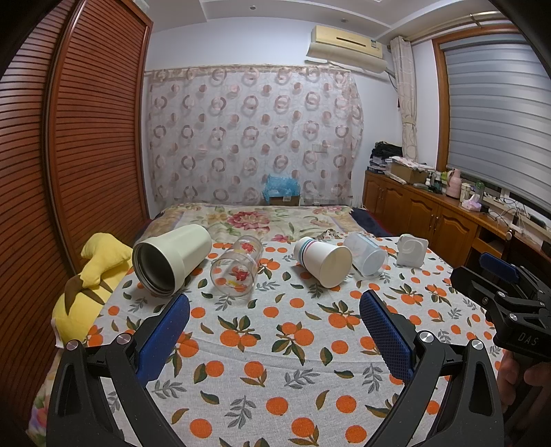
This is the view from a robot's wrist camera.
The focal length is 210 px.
Suppose you trimmed away the left half of the picture. Would most of the yellow pillow at <106, 252> remain? No
With x increasing rightward in the image, would sorting the list [the yellow plush toy, the white paper cup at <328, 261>] by ascending x leave it unchanged? Yes
Suppose the yellow plush toy is dragged straight away from the white paper cup. Which way does it move in the camera's view, left or right? Left
